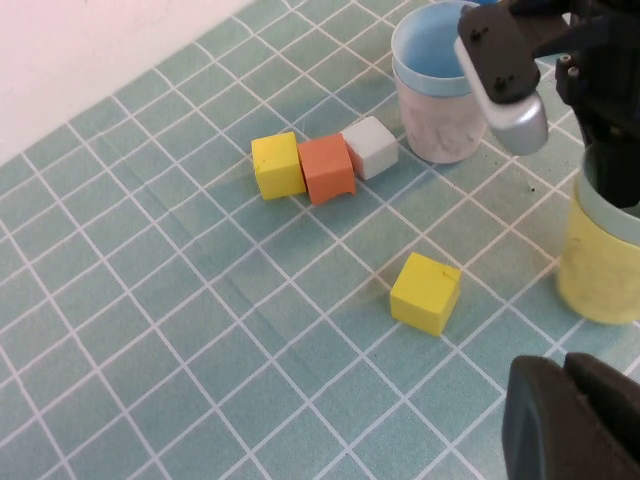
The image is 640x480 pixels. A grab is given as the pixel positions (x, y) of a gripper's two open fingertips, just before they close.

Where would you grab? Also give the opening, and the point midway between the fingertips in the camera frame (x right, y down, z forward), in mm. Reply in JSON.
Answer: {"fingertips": [[251, 191], [357, 162]], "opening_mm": 87, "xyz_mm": [-13, -55, 482]}

